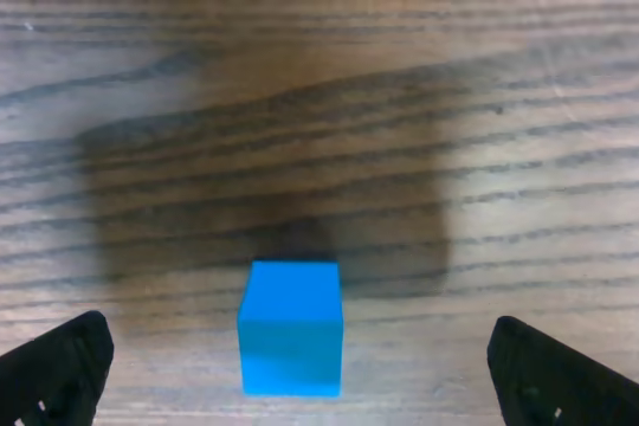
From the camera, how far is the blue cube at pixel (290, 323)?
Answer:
9.2 cm.
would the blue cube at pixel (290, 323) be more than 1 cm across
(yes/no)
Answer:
Yes.
